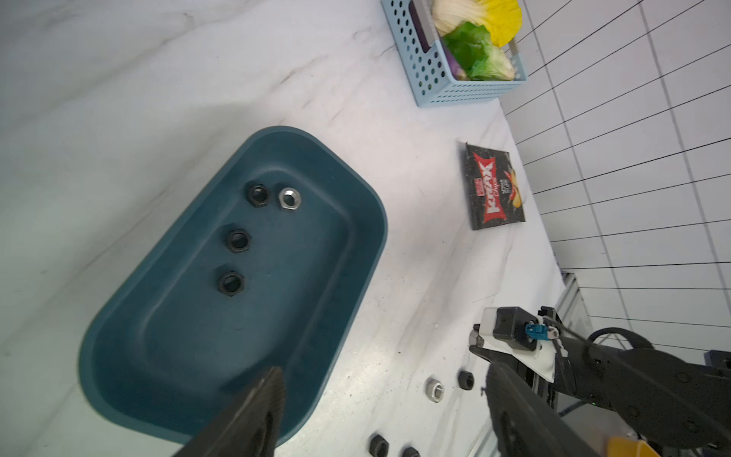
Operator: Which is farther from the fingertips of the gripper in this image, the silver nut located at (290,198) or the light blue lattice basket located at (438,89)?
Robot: the light blue lattice basket
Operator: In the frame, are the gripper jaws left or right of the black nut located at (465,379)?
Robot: left
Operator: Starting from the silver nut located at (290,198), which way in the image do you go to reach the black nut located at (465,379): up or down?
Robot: down
